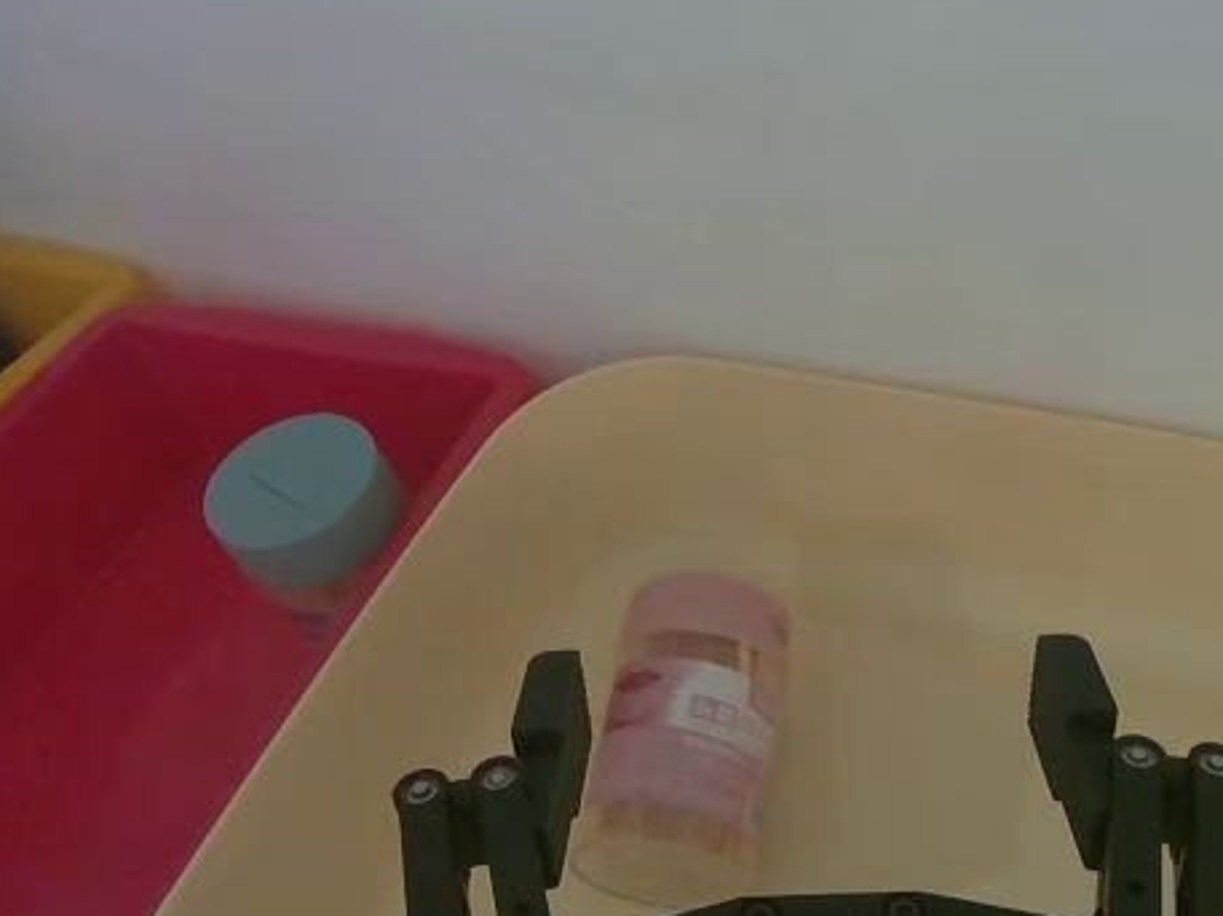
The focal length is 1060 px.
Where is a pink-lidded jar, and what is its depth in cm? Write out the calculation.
Pixel: (699, 673)
Edges: (656, 904), (722, 573)
Apparent size = sqrt((722 - 656)^2 + (904 - 573)^2) = 338 px
Physical size ≈ 9.0 cm
Depth = focal length * physical size / apparent size = 1060 * 9.0 / 338 = 28.2 cm
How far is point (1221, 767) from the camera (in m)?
0.147
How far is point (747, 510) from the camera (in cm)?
34.5
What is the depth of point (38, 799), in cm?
32.8
